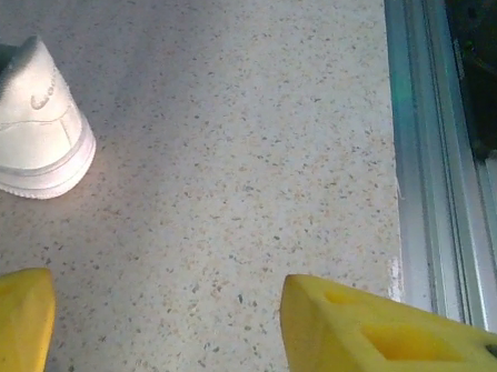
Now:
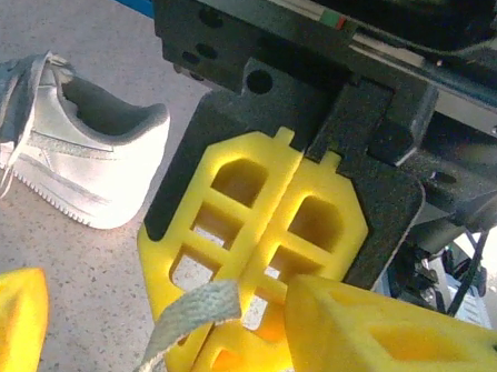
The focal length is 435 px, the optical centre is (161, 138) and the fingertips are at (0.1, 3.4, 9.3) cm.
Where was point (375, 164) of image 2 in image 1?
out of view
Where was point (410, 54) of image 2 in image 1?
out of view
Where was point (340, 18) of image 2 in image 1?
out of view
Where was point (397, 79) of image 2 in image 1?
out of view
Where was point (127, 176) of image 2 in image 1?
[26, 140]
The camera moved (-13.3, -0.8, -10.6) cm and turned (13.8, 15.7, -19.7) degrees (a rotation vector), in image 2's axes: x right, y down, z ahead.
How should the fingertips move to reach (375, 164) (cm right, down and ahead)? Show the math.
In image 1: out of view, so can't triangulate
Estimated depth ≈ 9.3 cm
Right of the camera = (x − centre x) × depth ÷ focal length = (375 − 161) × 9.3 ÷ 435 = 4.6 cm
Down from the camera = (y − centre y) × depth ÷ focal length = (164 − 138) × 9.3 ÷ 435 = 0.6 cm
From the fingertips = (right, down, depth) − fingertips = (4.6, 0.6, 9.3) − (0.1, 3.4, 9.3) = (4.5, -2.8, 0.0) cm
Between the fingers? no
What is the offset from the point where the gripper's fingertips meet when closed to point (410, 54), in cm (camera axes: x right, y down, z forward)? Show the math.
In image 1: out of view, so can't triangulate
Estimated depth ≈ 10.2 cm
Right of the camera = (x − centre x) × depth ÷ focal length = (410 − 161) × 10.2 ÷ 435 = 5.8 cm
Down from the camera = (y − centre y) × depth ÷ focal length = (54 − 138) × 10.2 ÷ 435 = -2.0 cm
From the fingertips = (right, down, depth) − fingertips = (5.8, -2.0, 10.2) − (0.1, 3.4, 9.3) = (5.7, -5.4, 0.9) cm
Between the fingers? no
